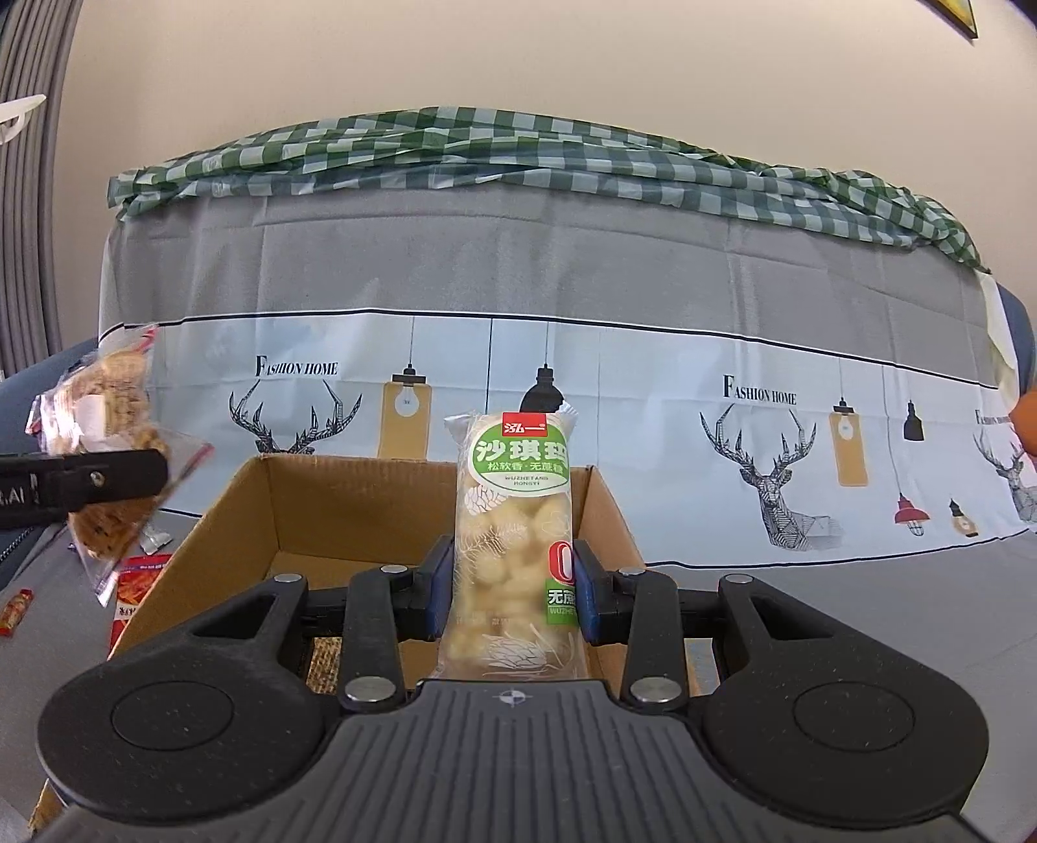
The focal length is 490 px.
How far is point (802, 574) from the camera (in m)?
0.455
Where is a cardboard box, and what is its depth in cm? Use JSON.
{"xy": [325, 519], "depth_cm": 38.7}
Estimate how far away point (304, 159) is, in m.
0.515
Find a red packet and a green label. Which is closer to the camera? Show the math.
Red packet: pixel (138, 572), depth: about 36.2 cm
Green label: pixel (527, 466), depth: about 15.5 cm
Depths: 15.5 < 36.2
Answer: green label
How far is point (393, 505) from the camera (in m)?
0.383
